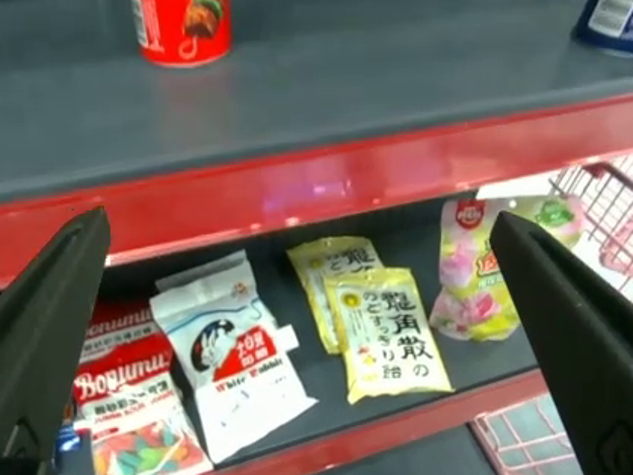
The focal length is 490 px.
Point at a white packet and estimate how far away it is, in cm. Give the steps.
Position in the image: (215, 321)
Opposite edges: (205, 279), (267, 433)
Size in the image = √((267 − 205)² + (433 − 279)²) = 166 px
Actual size ≈ 21.1 cm
Distance from the camera = focal length × actual size ÷ size in the image = 490 × 21.1 ÷ 166 = 62.3 cm
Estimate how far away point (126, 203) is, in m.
0.25
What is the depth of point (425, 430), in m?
0.63
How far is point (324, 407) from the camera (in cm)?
60.9
